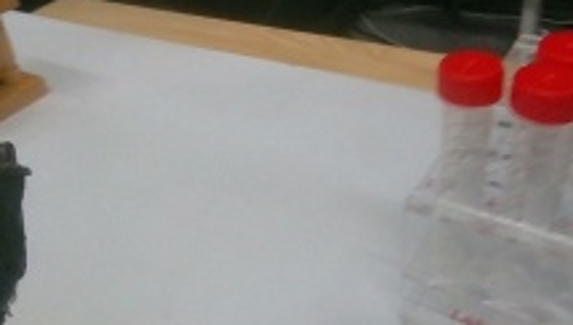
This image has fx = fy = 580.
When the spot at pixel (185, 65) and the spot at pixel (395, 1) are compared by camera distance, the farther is the spot at pixel (395, 1).
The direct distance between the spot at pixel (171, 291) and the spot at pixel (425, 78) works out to 28.6 cm.
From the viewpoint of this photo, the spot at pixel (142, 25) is 62.2 cm away.
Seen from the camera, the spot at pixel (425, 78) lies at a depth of 47.7 cm.
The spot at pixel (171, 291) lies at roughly 29.0 cm from the camera.
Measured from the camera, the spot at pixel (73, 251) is 31.7 cm away.
